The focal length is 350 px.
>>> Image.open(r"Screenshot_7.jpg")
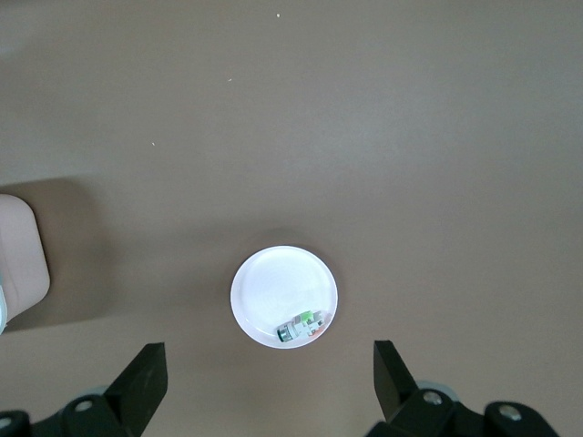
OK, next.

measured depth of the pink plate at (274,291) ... 0.617 meters
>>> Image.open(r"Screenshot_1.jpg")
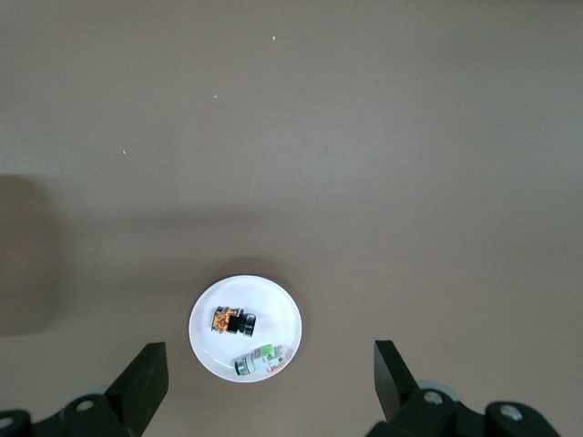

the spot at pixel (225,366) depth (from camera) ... 0.590 meters
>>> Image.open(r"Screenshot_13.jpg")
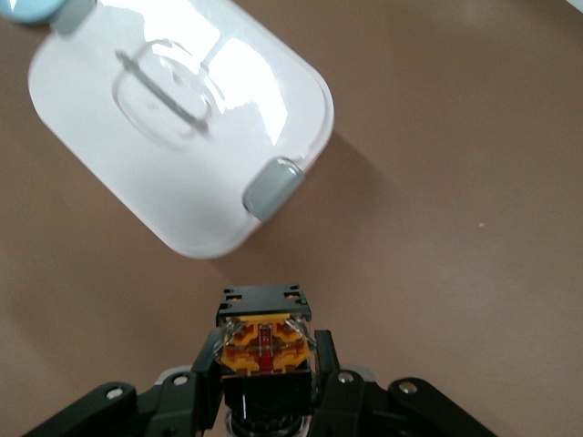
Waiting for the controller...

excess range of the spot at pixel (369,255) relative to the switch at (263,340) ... 0.357 meters
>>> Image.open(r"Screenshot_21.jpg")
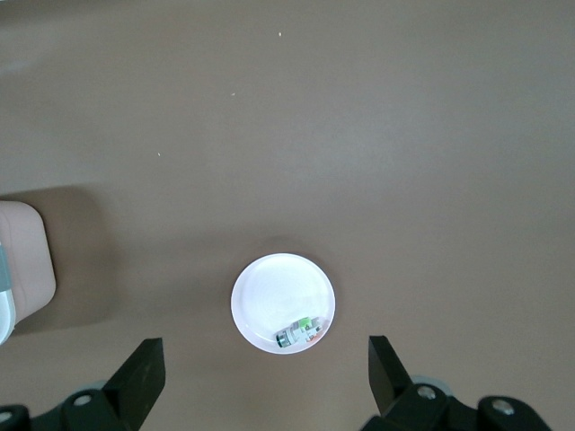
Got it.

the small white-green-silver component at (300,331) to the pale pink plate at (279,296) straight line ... 0.071 meters
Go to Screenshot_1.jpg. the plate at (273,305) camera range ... 0.587 meters
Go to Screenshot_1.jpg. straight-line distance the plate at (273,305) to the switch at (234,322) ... 0.070 meters
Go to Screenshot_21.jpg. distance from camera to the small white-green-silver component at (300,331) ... 0.601 meters
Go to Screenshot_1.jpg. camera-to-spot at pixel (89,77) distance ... 0.534 meters
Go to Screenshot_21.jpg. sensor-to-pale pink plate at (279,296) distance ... 0.626 meters
